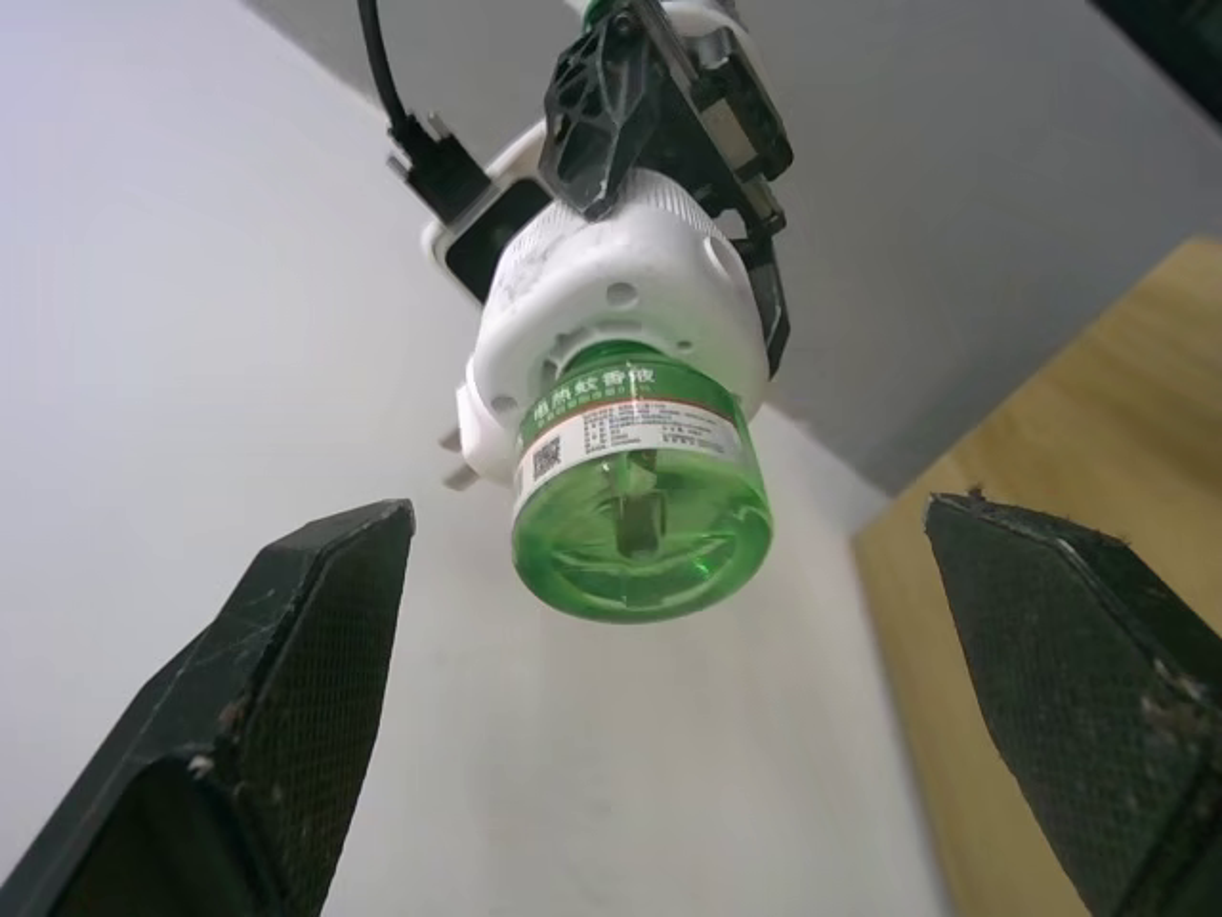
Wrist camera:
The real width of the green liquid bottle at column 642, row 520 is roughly 3.8 centimetres.
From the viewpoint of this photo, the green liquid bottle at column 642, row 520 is 11.9 centimetres away.
